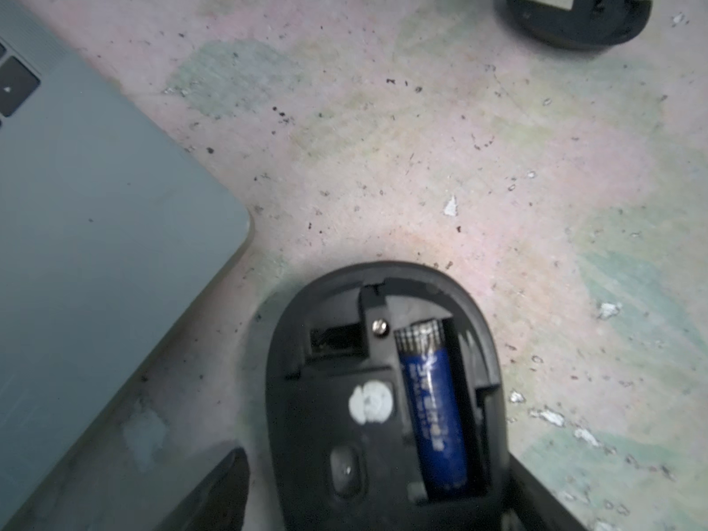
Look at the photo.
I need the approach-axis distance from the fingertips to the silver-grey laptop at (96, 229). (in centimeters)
3.6 centimeters
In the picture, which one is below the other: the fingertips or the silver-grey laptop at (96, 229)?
the fingertips
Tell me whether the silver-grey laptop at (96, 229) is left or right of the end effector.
left
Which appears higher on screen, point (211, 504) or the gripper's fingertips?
the gripper's fingertips
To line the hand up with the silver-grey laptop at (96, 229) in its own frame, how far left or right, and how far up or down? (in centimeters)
left 9.1 centimeters and up 5.8 centimeters
